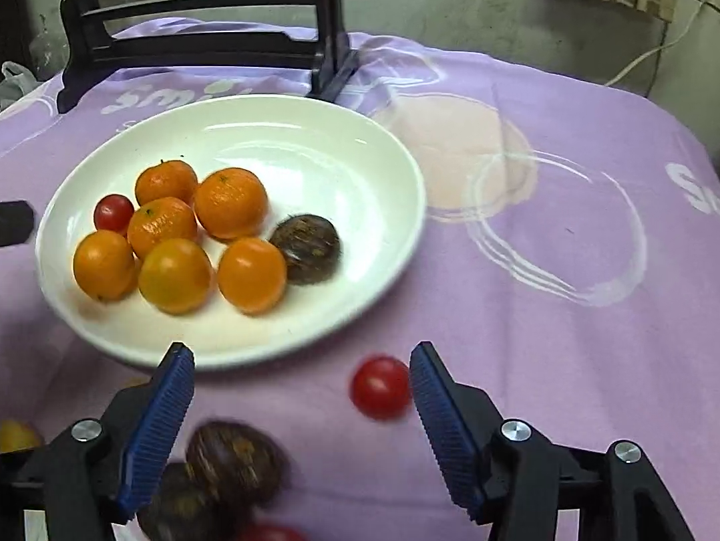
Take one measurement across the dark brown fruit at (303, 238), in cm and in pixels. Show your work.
Actual span: about 4.0 cm
Edge pixels: (293, 216), (324, 280)
Span in pixels = sqrt((324 - 293)^2 + (280 - 216)^2) = 71 px
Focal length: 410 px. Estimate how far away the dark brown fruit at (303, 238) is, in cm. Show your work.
Depth = focal length * actual span / span in pixels = 410 * 4.0 / 71 = 23.1 cm
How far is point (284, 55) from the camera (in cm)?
39.2
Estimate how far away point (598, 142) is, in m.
0.30
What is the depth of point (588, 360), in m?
0.18
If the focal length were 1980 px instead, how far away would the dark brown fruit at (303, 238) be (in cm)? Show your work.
Depth = focal length * actual span / span in pixels = 1980 * 4.0 / 71 = 111.5 cm
